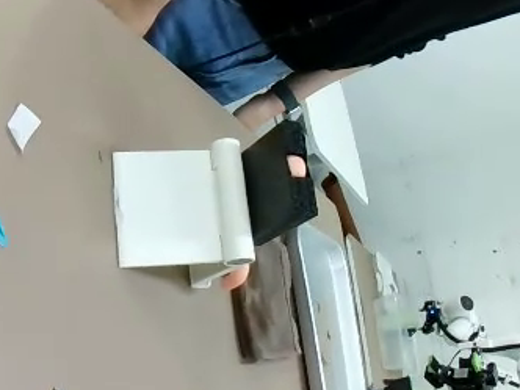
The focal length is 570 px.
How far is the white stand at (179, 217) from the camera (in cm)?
47.1
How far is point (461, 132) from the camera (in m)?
3.41
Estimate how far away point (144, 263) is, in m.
0.46
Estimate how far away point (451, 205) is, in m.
3.52
